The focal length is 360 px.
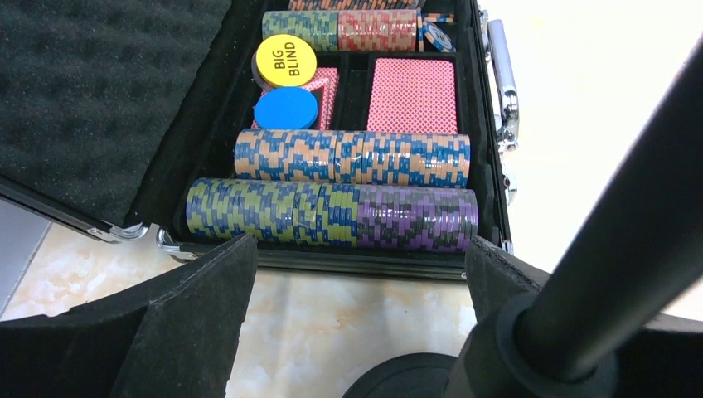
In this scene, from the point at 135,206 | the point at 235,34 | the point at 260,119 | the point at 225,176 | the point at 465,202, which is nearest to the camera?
the point at 465,202

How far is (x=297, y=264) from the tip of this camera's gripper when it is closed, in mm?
72

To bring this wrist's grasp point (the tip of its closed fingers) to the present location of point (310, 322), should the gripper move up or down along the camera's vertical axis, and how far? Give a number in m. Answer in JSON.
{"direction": "down", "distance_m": 0.056}

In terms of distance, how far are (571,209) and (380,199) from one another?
14.1 cm

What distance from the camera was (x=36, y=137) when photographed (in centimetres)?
18.3

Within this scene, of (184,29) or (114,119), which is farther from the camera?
(184,29)

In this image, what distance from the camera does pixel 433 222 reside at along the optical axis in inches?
7.77

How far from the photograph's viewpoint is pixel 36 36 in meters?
0.191

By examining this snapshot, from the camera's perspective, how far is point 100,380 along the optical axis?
6.2 centimetres

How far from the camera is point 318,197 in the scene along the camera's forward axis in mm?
209

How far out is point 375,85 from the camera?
11.43 inches

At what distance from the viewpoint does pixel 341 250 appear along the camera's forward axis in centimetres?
21.1

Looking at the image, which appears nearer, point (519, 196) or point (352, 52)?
point (519, 196)

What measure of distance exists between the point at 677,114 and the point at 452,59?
29.6 cm

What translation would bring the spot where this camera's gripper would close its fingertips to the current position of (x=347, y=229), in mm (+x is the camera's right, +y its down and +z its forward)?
(-5, -2, 54)

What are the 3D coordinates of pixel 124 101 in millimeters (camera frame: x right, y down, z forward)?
(-151, -63, 230)

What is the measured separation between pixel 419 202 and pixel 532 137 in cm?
14.1

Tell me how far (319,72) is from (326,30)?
36 millimetres

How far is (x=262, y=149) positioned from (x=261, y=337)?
11.7 centimetres

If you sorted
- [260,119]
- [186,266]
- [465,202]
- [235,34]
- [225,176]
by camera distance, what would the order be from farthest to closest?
[235,34] > [260,119] > [225,176] > [465,202] > [186,266]

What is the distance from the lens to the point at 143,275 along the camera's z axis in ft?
0.789

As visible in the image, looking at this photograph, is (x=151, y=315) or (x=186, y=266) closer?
(x=151, y=315)

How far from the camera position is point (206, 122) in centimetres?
26.4

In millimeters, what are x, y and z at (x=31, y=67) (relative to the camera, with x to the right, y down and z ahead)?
(-172, -69, 186)

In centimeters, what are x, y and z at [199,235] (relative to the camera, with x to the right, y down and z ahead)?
(-9.6, 2.2, 21.7)

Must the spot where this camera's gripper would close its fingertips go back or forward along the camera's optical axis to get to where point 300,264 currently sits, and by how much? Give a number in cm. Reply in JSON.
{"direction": "forward", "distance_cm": 5.9}

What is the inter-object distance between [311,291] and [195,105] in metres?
0.165
